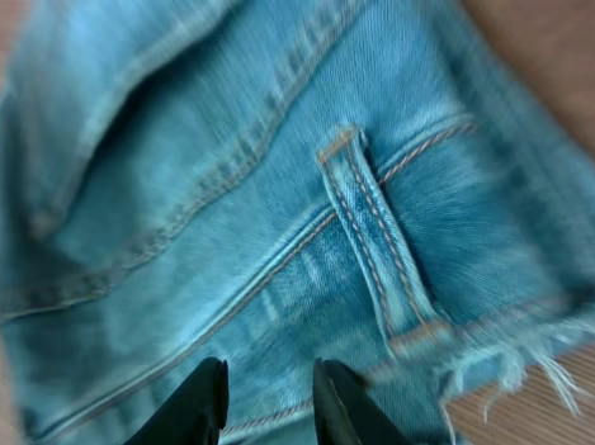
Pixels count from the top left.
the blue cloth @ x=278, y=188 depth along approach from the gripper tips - 8.9 cm
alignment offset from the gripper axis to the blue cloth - 0.3 cm right, then 1.5 cm up
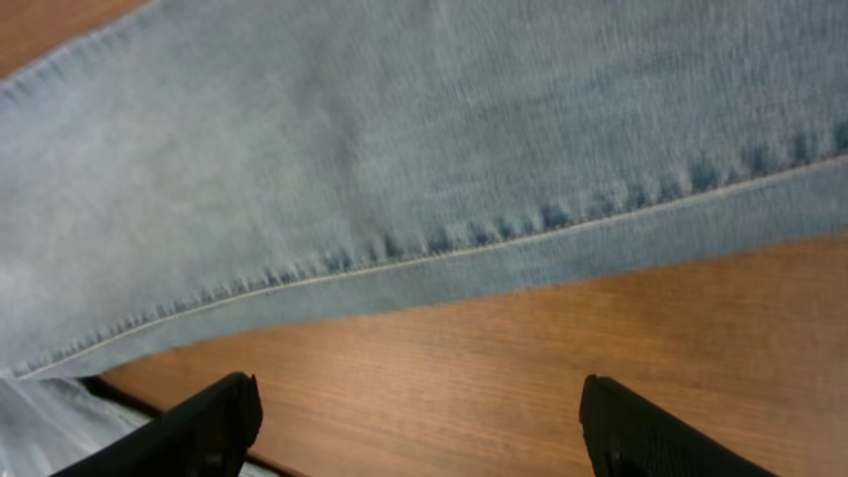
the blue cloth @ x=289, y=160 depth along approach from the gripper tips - 12.2 cm
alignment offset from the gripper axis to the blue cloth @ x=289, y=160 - 6.1 cm left, then 2.1 cm up
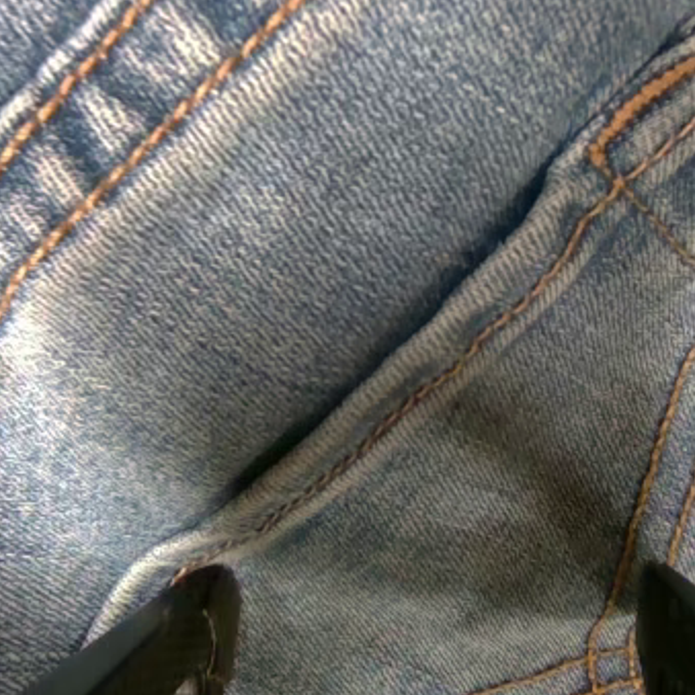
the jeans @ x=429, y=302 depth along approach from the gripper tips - 2.0 cm
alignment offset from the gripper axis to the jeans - 0.0 cm left, then 3.7 cm up
